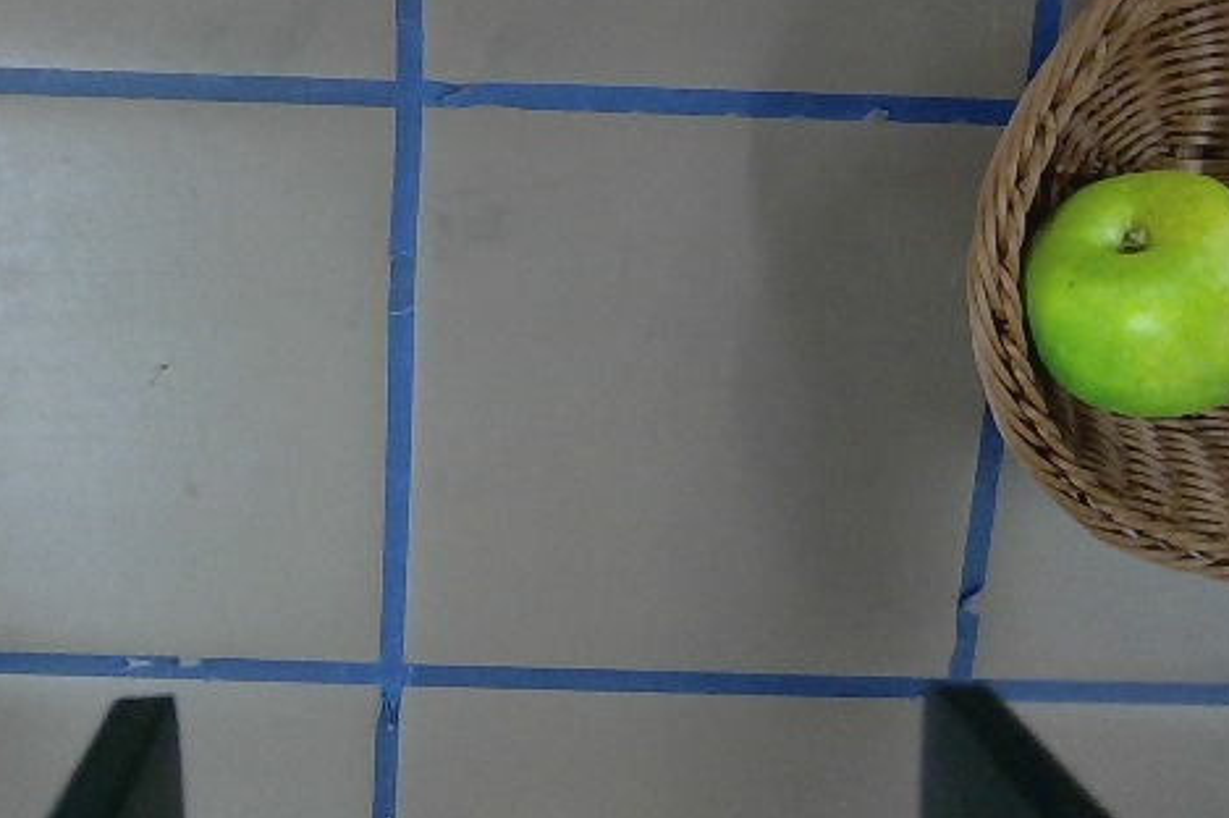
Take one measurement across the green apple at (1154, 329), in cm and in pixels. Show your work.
Real size: about 8.4 cm
Edges: (1154, 171), (1154, 418)
Apparent size = 418 - 171 = 247 px
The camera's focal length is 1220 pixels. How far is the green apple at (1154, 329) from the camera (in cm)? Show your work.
Depth = focal length * real size / apparent size = 1220 * 8.4 / 247 = 41.5 cm
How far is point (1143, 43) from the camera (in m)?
0.443
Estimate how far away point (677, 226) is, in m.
0.468
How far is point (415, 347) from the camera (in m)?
0.477
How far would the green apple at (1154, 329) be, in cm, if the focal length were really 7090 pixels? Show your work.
Depth = focal length * real size / apparent size = 7090 * 8.4 / 247 = 241.1 cm
